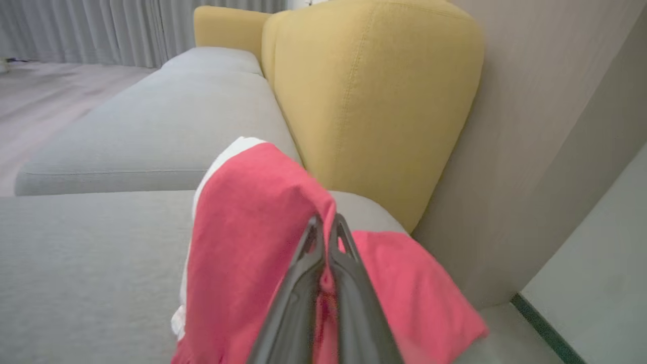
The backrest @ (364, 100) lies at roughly 17.7 inches from the camera.
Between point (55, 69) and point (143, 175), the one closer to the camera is point (143, 175).
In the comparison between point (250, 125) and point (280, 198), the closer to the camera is point (280, 198).
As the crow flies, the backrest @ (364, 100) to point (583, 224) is 23.9 inches.
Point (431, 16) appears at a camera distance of 16.0 inches.
